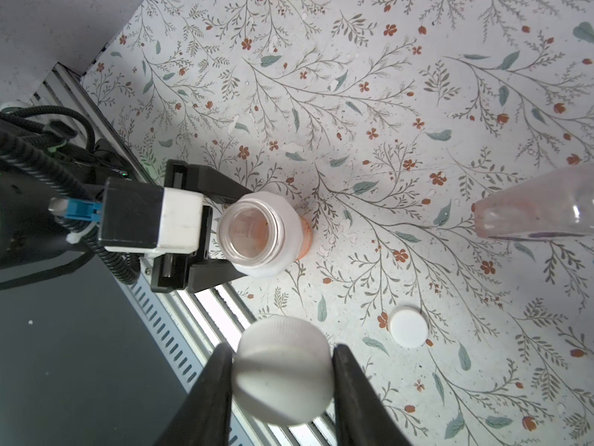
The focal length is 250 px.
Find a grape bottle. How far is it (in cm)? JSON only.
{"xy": [562, 201], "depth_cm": 16.8}
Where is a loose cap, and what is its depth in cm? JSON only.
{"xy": [409, 326], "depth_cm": 27.4}
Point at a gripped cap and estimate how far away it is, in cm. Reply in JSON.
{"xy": [283, 371], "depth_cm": 8.1}
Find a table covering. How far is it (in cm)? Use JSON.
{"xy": [431, 97], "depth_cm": 30.8}
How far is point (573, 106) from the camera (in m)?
0.270
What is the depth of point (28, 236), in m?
0.159
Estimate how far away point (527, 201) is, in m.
0.190
